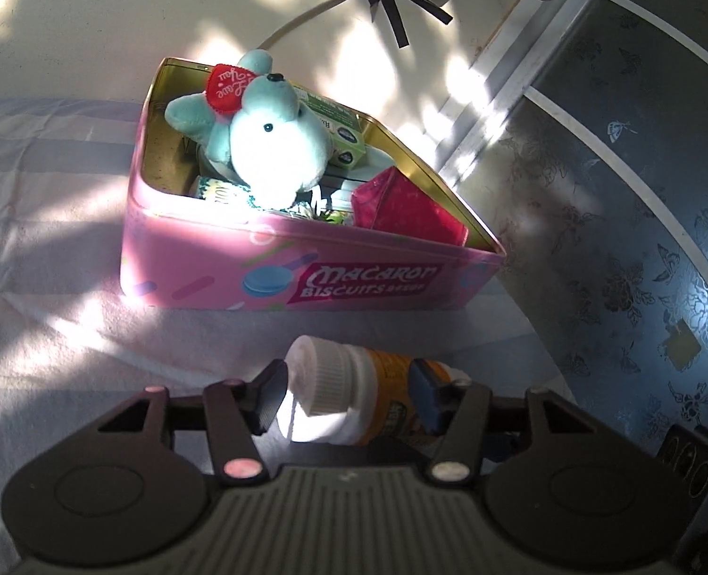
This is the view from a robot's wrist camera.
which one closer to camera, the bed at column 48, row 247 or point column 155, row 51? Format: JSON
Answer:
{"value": "bed at column 48, row 247"}
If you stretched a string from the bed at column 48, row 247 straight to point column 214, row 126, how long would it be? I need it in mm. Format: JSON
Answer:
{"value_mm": 132}
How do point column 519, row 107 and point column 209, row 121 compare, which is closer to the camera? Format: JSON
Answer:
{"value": "point column 209, row 121"}
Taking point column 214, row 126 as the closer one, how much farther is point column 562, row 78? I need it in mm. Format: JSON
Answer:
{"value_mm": 257}
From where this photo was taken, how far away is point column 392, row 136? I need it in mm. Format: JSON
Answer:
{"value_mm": 448}
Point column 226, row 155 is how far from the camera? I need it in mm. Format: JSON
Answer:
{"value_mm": 201}
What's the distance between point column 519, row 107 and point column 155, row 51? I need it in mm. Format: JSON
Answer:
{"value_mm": 581}
